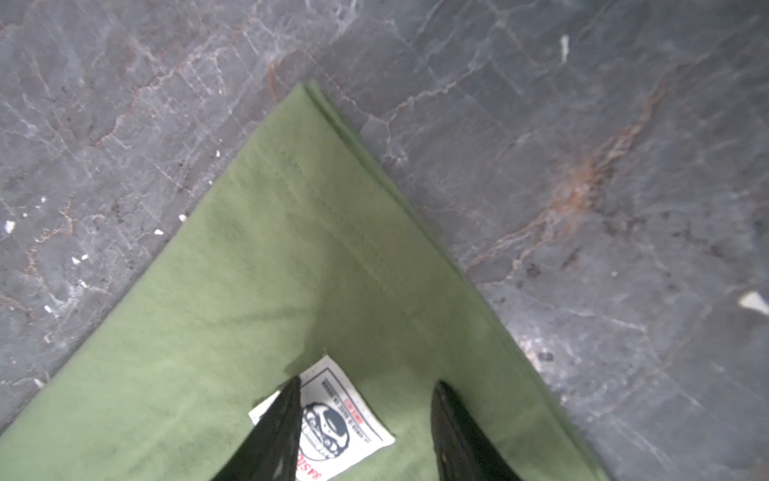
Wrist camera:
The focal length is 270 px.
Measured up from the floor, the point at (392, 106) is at 0.000 m.
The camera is 0.091 m above the floor.
